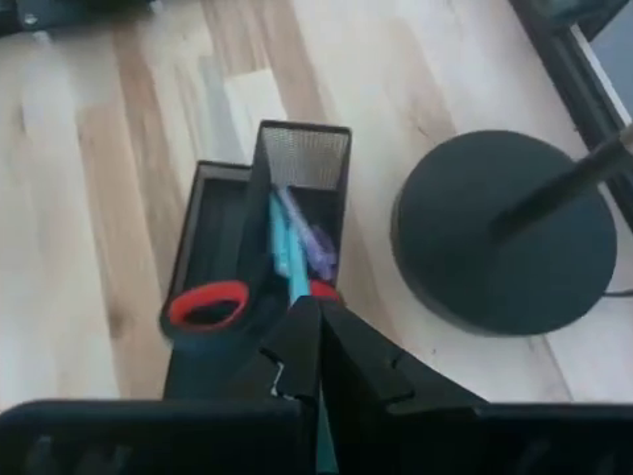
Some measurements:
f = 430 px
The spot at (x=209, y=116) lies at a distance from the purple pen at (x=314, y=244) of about 188 mm.
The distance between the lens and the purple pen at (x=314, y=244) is 226 mm.
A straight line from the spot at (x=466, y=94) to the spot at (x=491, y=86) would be 23 mm long.
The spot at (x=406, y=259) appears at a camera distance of 310 mm.
